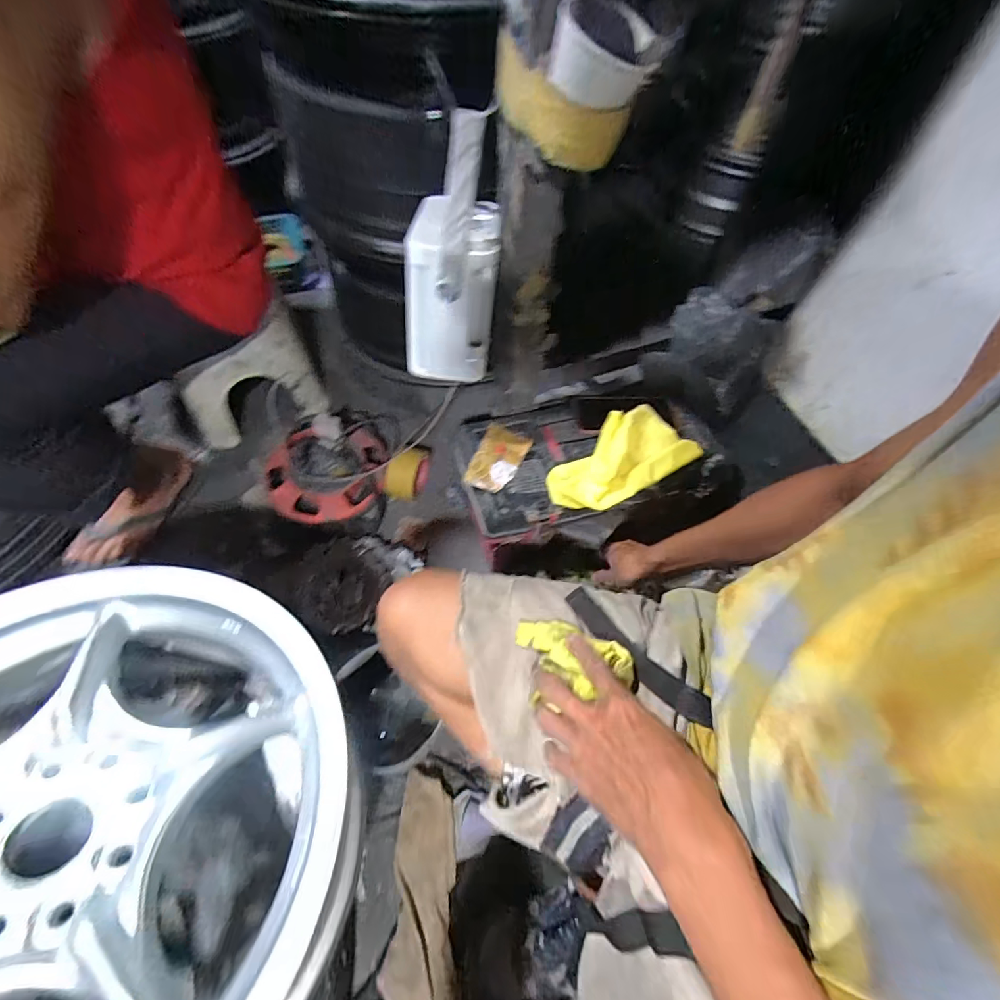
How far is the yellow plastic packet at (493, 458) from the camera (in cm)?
69.3
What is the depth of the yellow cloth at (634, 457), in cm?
69.3
